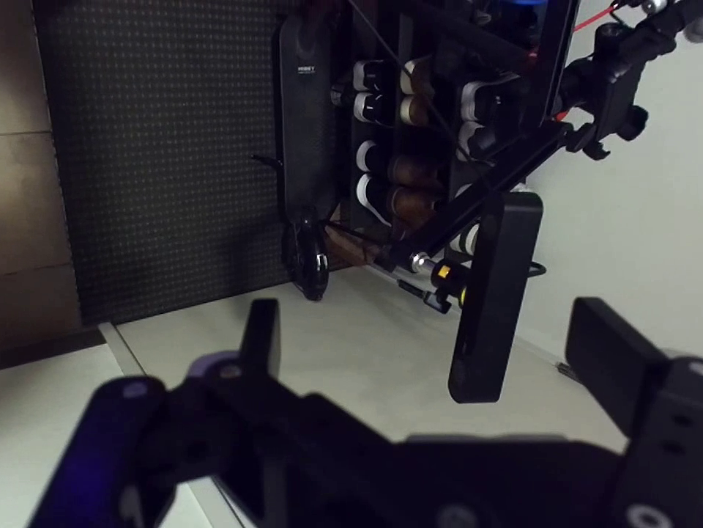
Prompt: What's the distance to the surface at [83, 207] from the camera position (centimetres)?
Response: The camera is 138.6 cm from the surface at [83, 207].

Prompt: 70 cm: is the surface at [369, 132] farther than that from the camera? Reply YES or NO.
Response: YES.

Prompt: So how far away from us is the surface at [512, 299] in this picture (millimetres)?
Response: About 413 mm.

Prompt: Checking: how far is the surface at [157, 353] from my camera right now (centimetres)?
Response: Looks like 141.6 cm.

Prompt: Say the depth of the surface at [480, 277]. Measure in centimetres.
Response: About 41.2 cm.

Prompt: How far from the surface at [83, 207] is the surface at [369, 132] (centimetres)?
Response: Straight line: 83.7 cm.

